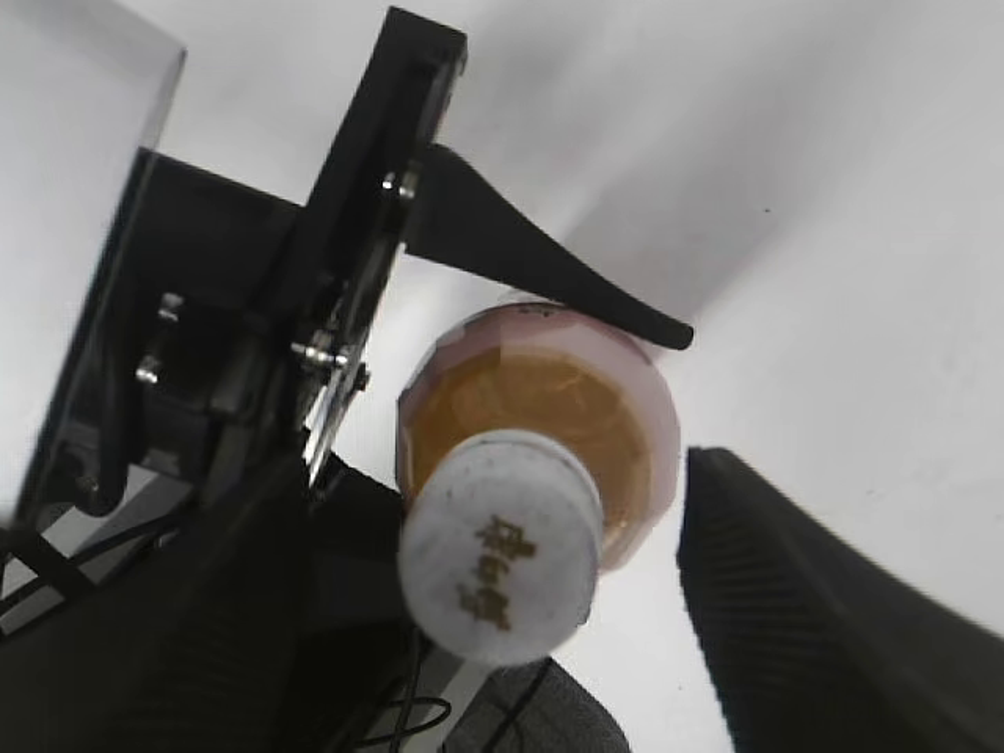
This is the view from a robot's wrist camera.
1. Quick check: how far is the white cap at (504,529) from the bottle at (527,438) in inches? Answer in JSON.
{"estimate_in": 0.7}
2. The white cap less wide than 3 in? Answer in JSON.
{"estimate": true}
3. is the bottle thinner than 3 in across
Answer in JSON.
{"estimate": true}
